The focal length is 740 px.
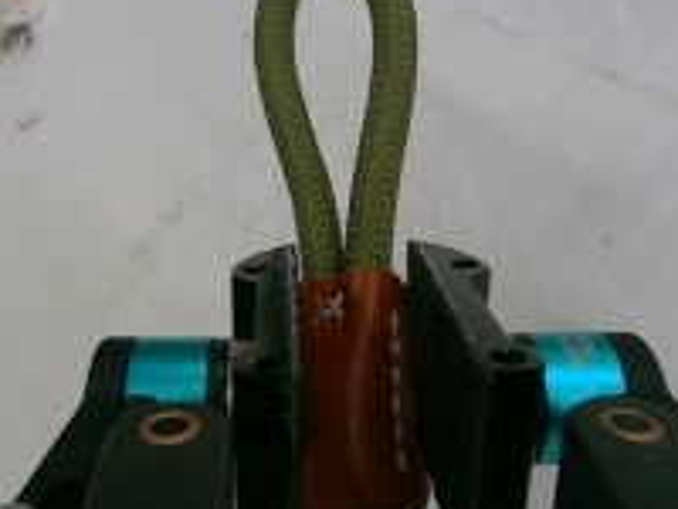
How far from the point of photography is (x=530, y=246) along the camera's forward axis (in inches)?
7.51

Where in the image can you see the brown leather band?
[347,391]

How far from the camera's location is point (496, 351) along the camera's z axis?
7.9 cm

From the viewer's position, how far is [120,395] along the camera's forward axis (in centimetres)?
7.9

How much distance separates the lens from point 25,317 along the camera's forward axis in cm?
23.2

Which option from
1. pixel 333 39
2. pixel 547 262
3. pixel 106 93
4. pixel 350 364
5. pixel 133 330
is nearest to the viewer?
pixel 350 364

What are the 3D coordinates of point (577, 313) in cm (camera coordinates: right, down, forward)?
(5.6, 1.4, 17.9)

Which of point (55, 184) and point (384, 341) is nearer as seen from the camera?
point (384, 341)

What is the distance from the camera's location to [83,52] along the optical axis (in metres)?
0.291

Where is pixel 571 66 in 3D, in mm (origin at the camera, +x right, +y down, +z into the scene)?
(64, -52, 213)

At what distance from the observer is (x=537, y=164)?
0.661 feet

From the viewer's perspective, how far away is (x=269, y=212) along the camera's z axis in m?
0.222

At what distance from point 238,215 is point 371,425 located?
0.456ft

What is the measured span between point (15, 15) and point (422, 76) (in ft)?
0.628

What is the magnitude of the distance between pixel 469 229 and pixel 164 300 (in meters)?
0.091

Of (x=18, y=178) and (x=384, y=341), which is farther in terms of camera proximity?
(x=18, y=178)

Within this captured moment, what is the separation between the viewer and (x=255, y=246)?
21.8 centimetres

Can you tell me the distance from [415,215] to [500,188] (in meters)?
0.023
